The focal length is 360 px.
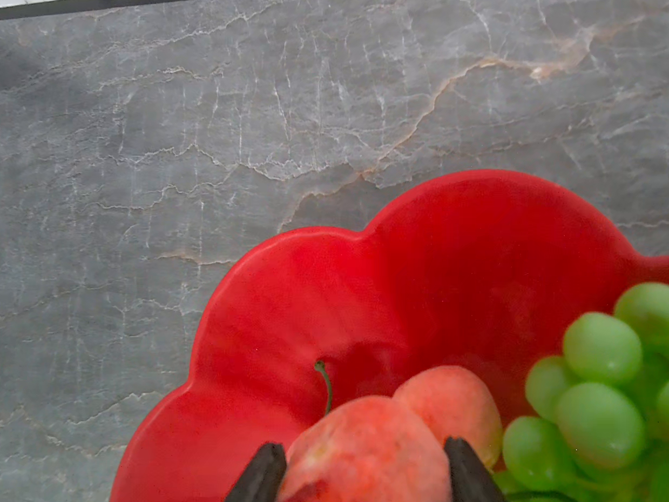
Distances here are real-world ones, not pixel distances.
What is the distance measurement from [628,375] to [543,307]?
0.046m

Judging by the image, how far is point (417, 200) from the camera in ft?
0.422

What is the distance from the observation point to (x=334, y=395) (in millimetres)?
169

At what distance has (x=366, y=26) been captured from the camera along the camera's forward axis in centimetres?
21.5

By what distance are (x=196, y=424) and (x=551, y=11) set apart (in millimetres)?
247

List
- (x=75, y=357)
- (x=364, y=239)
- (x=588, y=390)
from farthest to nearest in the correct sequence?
(x=75, y=357) → (x=364, y=239) → (x=588, y=390)

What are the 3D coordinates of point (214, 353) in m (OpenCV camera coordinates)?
(-0.048, 0.038, 0.151)

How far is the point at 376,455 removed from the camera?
74mm

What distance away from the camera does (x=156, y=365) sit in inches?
8.57

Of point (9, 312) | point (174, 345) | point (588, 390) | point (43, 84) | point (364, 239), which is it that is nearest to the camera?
point (588, 390)

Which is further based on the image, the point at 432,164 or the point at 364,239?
the point at 432,164

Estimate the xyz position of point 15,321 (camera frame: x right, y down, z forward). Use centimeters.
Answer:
(-21.7, 4.5, 26.7)

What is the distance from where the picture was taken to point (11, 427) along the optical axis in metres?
0.247

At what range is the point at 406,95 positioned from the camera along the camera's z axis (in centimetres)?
19.6

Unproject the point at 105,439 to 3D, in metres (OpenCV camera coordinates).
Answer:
(-0.130, 0.101, 0.219)

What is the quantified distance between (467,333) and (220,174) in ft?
0.549

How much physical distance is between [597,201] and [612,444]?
0.356 feet

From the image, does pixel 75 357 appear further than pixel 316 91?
Yes

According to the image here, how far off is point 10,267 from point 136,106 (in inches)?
5.57

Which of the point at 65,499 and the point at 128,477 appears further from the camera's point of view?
the point at 65,499

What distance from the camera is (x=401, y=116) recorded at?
0.639 feet

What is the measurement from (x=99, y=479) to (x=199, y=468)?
3.98 inches

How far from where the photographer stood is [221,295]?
150 mm
